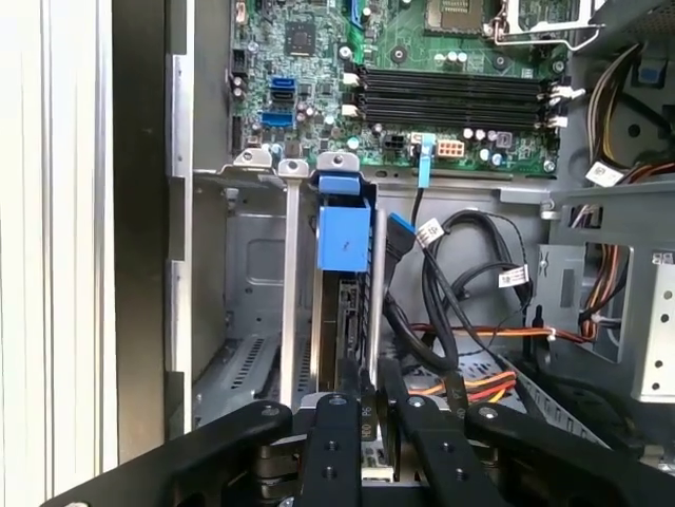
Operator: Okay, the drive cage located at (x=254, y=306) versus the disk located at (x=343, y=306): which one's closer to the camera? Reply in plain English.
Robot: The disk is closest.
Operator: Between the point at (x=643, y=487) and the point at (x=4, y=180), how far is it? Report lengths in millimetres. Reply in plain English.
Robot: Best guess: 421 mm.
Operator: I need to know which is nearer the camera, the point at (x=643, y=487) or the point at (x=253, y=306). Reply in plain English.
Robot: That's the point at (x=643, y=487).
Operator: Given 440 mm, is the point at (x=4, y=180) nearer the camera than that?
Robot: Yes
Operator: Is it the case that the point at (x=380, y=487) lies farther from the camera than the point at (x=434, y=369)?
Robot: No
Operator: Tell me: the point at (x=80, y=21) or the point at (x=153, y=136), which is nearer the camera? Reply in plain English.
Robot: The closer one is the point at (x=153, y=136).
Operator: So how far is the disk located at (x=343, y=306) from the drive cage located at (x=254, y=306)? Report lengths in millimetres. Reply in plain English.
Robot: Best guess: 169 mm.
